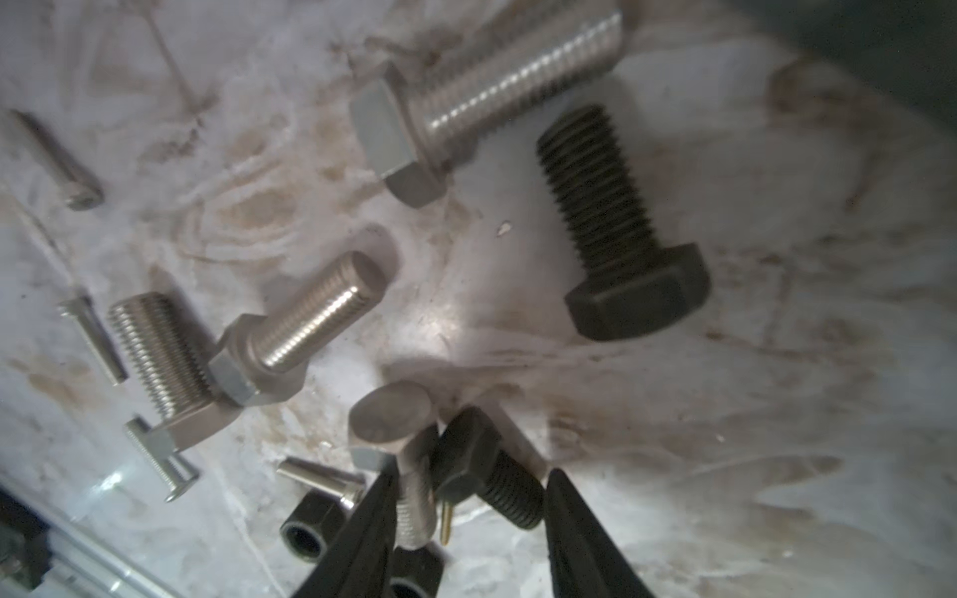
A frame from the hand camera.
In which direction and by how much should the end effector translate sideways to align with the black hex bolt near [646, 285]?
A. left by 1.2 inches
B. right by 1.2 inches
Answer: B
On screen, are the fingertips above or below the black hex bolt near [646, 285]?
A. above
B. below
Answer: B
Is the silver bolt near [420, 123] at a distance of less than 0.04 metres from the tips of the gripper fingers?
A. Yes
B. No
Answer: B
